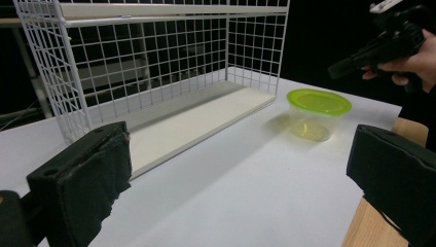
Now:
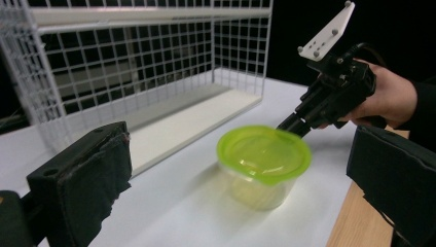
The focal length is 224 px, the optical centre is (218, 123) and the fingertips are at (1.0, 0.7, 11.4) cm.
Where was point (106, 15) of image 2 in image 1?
[128, 10]
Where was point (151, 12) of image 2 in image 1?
[170, 8]
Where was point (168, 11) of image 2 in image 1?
[185, 8]
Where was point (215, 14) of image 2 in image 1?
[231, 11]
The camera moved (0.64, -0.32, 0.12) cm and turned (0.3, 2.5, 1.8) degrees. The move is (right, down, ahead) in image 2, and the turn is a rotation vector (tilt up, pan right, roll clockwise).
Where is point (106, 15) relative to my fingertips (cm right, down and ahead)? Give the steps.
Same point in image 1: (128, 10)
Lens distortion: small
Without the rotation = (128, 10) rotated by (-0.3, -2.5, -1.8) degrees = (113, 12)
Disparity in x = 113 − 106 = 7 px, too small to triangulate
Depth by eye ≈ 21.3 cm
Right of the camera = (x − centre x) × depth ÷ focal length = (106 − 218) × 21.3 ÷ 224 = -10.7 cm
Down from the camera = (y − centre y) × depth ÷ focal length = (15 − 123) × 21.3 ÷ 224 = -10.3 cm
From the fingertips = (right, down, depth) − fingertips = (-10.7, -10.3, 21.3) − (1.0, 0.7, 11.4) = (-11.7, -11.0, 9.9) cm
Would the fingertips close on that exact spot? no
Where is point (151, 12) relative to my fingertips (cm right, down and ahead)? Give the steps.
Same point in image 1: (170, 8)
Lens distortion: small
Without the rotation = (170, 8) rotated by (-0.3, -2.5, -1.8) degrees = (156, 10)
Disparity in x = 156 − 151 = 5 px, too small to triangulate
Depth by eye ≈ 24.7 cm
Right of the camera = (x − centre x) × depth ÷ focal length = (151 − 218) × 24.7 ÷ 224 = -7.4 cm
Down from the camera = (y − centre y) × depth ÷ focal length = (12 − 123) × 24.7 ÷ 224 = -12.2 cm
From the fingertips = (right, down, depth) − fingertips = (-7.4, -12.2, 24.7) − (1.0, 0.7, 11.4) = (-8.4, -12.9, 13.3) cm
Would the fingertips close on that exact spot? no
